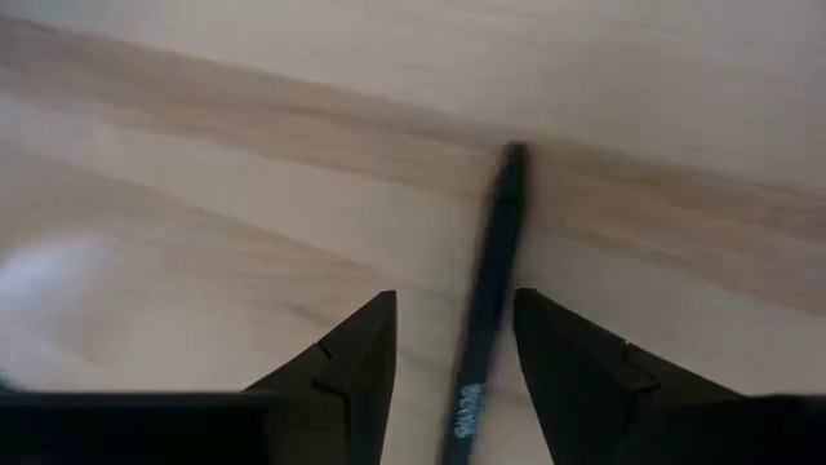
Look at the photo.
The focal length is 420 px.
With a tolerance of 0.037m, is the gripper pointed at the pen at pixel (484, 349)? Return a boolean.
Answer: True
